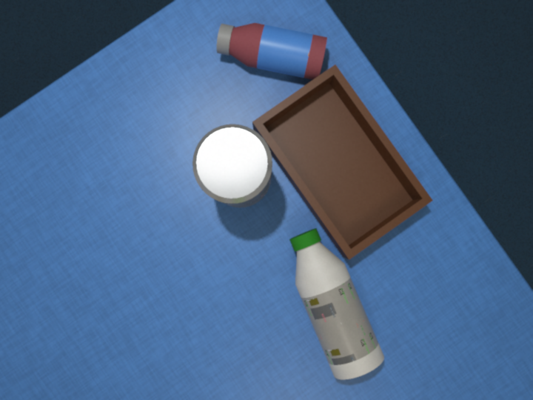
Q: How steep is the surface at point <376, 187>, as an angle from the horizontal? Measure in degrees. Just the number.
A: 0
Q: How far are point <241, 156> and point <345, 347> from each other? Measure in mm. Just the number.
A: 208
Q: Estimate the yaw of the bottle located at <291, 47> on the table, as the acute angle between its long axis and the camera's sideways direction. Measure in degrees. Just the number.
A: 12
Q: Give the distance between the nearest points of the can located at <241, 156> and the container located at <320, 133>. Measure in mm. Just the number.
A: 8
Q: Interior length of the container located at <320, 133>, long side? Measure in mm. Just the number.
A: 153
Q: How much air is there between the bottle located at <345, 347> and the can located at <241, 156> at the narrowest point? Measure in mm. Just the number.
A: 51
